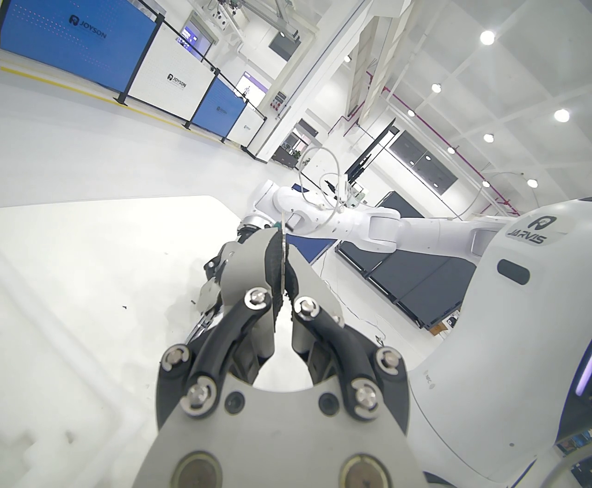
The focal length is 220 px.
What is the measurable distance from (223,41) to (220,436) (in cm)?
709.6

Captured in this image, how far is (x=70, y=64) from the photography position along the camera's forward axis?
80.42 inches

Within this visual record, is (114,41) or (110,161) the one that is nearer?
(110,161)

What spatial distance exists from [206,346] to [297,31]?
21.980ft

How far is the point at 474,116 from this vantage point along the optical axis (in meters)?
4.570

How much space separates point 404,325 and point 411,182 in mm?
4293

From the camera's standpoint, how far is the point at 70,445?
0.570 feet

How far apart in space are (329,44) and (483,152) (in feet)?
14.658

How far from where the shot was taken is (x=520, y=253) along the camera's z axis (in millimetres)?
301

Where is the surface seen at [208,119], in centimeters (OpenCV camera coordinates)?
(-148.0, -256.1, 432.7)

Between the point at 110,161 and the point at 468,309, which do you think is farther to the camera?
the point at 110,161

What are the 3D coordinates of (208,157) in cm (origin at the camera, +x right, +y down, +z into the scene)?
(-122.5, -149.3, 361.2)

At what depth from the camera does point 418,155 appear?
6063 mm

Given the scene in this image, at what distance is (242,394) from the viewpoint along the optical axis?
0.061 meters

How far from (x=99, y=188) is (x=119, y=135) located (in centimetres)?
112.8

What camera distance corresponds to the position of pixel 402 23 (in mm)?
3839

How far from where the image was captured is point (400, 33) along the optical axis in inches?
160.94

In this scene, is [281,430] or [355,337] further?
[355,337]

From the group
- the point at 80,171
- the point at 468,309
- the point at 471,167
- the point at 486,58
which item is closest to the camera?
the point at 468,309

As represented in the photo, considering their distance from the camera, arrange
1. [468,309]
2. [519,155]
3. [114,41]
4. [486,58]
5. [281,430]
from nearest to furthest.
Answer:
[281,430] < [468,309] < [114,41] < [486,58] < [519,155]

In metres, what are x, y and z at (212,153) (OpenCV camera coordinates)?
(-1.261, -1.693, 3.915)

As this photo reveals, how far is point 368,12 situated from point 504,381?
6035 mm

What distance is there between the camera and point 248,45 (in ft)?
17.785
